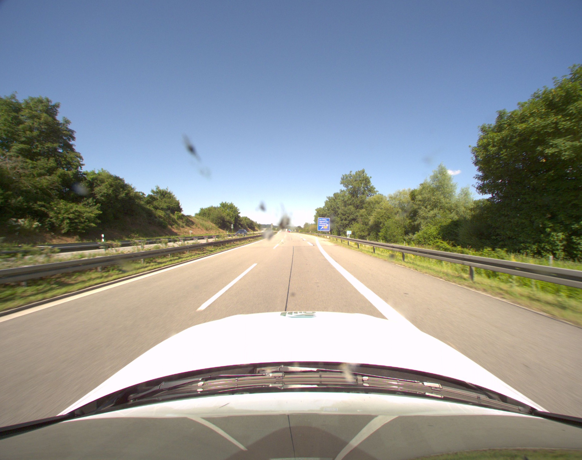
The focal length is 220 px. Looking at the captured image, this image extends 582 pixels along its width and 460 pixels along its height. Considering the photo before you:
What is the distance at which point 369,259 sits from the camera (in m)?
10.7

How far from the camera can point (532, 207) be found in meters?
15.8

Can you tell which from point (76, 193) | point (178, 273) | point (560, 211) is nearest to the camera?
point (178, 273)

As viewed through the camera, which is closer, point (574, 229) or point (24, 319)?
point (24, 319)

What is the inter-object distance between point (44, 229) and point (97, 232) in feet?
17.5

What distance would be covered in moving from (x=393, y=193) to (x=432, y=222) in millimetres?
27955

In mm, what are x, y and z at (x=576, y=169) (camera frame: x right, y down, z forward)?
(16850, -3488, 13025)

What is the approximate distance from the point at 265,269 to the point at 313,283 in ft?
9.84

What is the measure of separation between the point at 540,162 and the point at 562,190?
2748 millimetres

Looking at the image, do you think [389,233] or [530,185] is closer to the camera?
[530,185]

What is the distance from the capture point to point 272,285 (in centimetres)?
607

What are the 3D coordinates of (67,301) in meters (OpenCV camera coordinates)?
(-5.33, 1.69, 5.11)

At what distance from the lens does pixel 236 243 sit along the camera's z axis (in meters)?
23.9

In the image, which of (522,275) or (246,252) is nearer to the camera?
(522,275)

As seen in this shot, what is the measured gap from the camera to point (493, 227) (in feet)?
69.6

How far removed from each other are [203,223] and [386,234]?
52.6 m

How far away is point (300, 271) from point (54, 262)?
727 centimetres

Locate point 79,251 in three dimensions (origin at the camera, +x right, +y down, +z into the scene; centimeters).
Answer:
(-799, 82, 807)

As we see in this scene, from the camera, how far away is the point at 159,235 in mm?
37735

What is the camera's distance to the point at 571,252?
47.0ft

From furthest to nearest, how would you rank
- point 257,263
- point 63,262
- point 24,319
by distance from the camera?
point 257,263
point 63,262
point 24,319

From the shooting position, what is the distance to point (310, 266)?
930 cm

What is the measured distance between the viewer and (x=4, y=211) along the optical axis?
1936 cm
